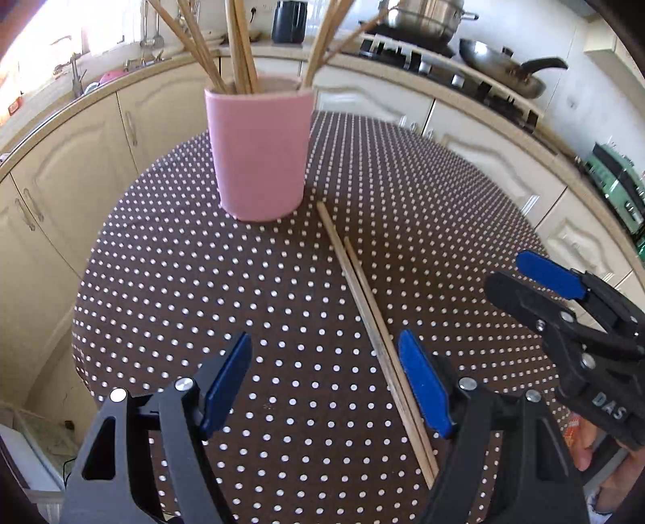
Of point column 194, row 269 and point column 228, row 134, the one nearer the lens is point column 228, row 134.
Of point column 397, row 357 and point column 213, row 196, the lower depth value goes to point column 397, row 357.
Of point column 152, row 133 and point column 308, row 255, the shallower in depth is point column 308, row 255.
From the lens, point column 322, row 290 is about 0.178 meters away.
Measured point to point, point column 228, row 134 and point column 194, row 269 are 0.103 meters apart.
